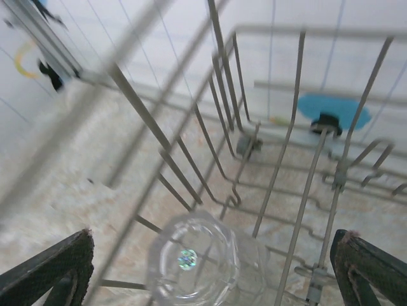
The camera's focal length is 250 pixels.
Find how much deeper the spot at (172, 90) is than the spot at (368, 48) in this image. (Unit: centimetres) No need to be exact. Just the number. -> 23
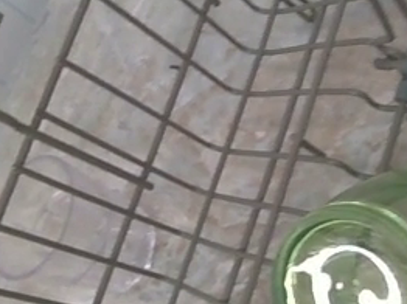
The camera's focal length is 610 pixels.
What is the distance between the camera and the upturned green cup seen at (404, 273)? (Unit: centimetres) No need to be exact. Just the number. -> 20
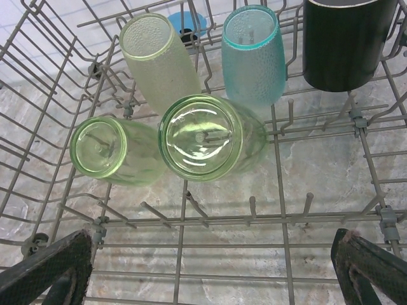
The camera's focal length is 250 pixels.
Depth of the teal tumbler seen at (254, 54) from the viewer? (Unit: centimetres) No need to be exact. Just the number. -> 23
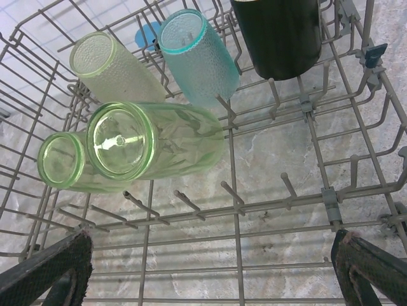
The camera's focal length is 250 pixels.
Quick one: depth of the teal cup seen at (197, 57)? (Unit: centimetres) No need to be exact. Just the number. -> 25
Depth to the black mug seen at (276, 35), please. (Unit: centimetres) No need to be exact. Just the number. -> 23
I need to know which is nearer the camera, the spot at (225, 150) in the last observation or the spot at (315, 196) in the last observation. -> spot at (315, 196) in the last observation
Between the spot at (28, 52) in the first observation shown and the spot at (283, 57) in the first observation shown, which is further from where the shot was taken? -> spot at (28, 52) in the first observation shown
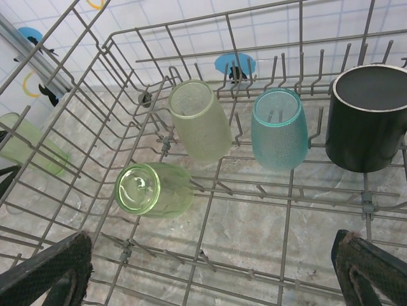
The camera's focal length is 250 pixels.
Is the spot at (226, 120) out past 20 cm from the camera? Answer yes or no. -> Yes
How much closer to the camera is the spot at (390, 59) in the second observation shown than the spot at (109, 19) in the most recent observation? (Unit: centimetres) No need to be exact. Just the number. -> 19
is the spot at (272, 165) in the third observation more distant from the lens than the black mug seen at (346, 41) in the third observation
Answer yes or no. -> Yes
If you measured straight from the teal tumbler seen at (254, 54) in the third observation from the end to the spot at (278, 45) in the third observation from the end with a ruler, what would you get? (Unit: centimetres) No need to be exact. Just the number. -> 3
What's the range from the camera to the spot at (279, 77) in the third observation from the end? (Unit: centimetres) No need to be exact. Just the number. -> 27
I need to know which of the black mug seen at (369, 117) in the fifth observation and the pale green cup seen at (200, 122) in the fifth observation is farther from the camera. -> pale green cup
